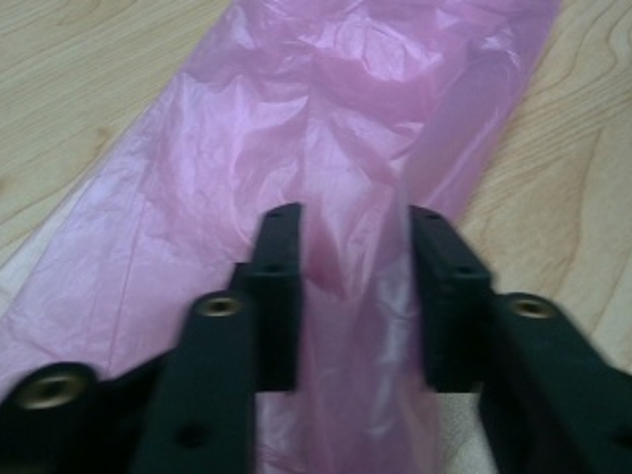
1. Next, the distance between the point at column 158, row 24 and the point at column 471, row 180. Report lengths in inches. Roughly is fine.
5 inches
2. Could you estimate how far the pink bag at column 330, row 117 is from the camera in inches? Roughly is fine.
5 inches
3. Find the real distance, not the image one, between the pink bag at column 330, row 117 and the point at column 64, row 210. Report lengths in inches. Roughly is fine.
3 inches
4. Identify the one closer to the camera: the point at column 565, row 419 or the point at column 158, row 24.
the point at column 565, row 419
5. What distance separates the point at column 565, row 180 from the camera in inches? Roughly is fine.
5 inches
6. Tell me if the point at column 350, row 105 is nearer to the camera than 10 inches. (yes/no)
yes
